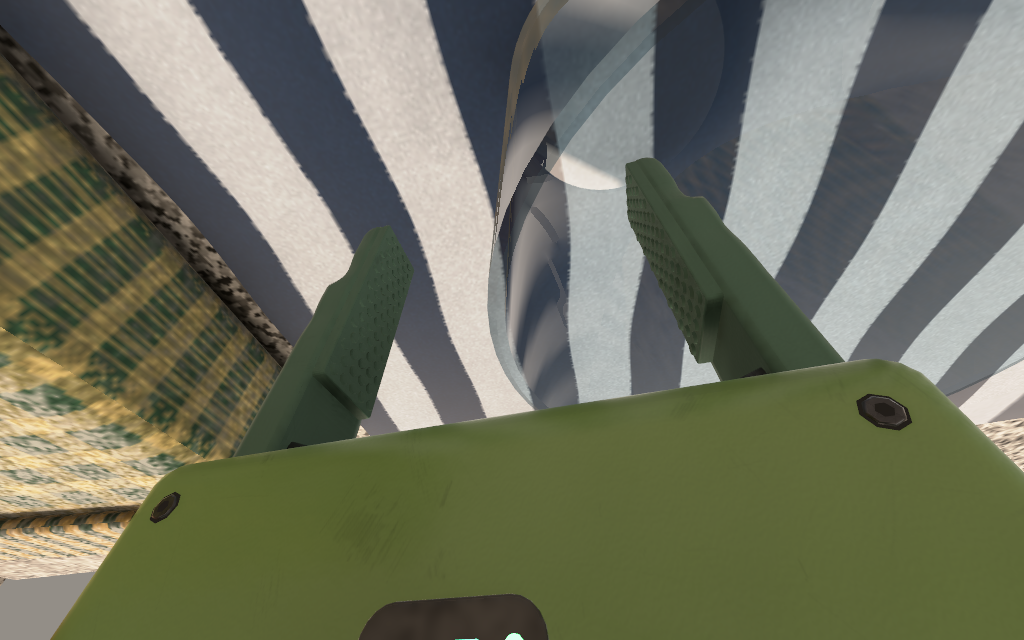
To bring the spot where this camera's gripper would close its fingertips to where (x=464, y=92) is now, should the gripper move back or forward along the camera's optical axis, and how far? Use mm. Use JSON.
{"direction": "forward", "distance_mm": 29}

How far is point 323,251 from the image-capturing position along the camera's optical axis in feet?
0.748

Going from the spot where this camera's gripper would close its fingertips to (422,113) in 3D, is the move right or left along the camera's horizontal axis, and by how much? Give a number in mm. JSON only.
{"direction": "left", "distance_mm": 41}

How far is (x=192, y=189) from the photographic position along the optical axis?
199 millimetres

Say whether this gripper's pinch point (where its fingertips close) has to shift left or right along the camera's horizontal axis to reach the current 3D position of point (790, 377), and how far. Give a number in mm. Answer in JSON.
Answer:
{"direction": "right", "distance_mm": 35}

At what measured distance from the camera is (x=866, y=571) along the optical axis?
0.102 ft

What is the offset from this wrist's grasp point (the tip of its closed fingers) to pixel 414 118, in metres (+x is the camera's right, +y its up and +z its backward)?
(-0.045, 0.057, -0.036)

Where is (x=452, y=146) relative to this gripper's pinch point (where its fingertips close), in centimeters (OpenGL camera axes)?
(-2.9, 4.8, -4.5)

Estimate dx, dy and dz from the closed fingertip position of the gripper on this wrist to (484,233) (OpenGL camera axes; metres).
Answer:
(-0.015, 0.013, -0.080)

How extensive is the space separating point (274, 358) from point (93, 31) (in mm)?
210

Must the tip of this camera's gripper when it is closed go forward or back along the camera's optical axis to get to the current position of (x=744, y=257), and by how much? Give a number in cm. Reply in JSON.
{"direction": "back", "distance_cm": 6.3}

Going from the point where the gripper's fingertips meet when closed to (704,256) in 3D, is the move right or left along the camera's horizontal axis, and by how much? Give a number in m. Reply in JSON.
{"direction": "right", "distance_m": 0.043}

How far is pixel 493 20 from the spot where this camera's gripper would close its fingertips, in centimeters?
8.5

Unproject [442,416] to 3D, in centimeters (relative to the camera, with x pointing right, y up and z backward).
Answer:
(-6.8, -9.4, -36.1)

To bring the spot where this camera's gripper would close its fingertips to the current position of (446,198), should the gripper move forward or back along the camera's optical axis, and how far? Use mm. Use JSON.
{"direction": "forward", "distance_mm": 64}

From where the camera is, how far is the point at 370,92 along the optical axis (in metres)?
0.169

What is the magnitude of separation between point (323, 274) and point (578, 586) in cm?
24.8

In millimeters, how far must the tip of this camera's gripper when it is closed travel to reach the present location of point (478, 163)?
69

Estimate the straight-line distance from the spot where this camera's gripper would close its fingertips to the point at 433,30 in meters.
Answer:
0.088

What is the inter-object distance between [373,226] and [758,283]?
20.0 cm
